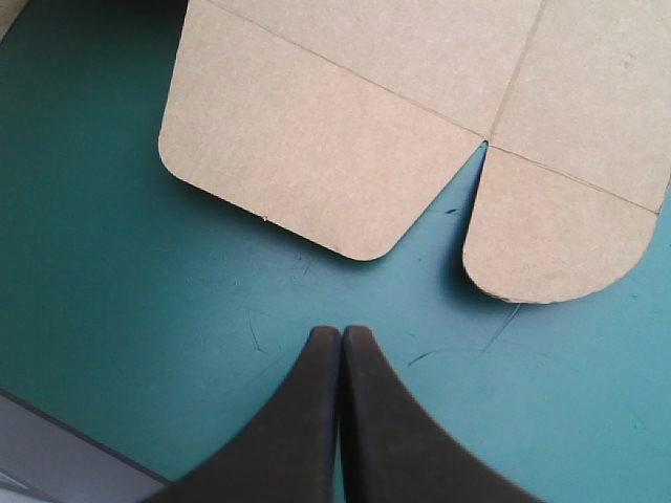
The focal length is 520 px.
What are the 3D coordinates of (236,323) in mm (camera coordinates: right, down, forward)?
(-50, 49, 263)

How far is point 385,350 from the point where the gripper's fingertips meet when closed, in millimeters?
145

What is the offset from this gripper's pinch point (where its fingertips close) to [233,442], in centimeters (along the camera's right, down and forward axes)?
(-1.6, -0.2, -4.9)

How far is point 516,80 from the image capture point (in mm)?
270

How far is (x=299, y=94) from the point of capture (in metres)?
0.259

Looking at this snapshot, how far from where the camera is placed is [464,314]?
267mm

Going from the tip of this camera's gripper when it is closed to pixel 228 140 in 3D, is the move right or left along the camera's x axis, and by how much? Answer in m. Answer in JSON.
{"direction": "left", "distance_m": 0.053}

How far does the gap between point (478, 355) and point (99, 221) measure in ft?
0.681

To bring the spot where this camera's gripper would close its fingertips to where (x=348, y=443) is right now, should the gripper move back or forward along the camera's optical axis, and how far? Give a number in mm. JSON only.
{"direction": "back", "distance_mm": 27}

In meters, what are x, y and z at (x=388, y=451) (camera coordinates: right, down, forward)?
(0.007, 0.031, 0.071)

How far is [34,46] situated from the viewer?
0.967 ft

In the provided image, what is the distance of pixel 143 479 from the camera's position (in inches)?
9.67

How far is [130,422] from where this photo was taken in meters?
0.250

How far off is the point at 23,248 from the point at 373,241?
0.179 metres

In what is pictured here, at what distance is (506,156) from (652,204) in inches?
3.01

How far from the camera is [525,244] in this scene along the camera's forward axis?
0.256m

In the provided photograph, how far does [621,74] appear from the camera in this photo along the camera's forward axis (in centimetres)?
27.5

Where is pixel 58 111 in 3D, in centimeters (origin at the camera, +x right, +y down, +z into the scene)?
(-15.1, -6.3, 28.6)

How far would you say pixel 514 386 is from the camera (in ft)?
0.853

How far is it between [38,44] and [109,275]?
0.463 ft

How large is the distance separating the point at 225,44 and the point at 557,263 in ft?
0.644

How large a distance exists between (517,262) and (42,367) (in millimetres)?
237
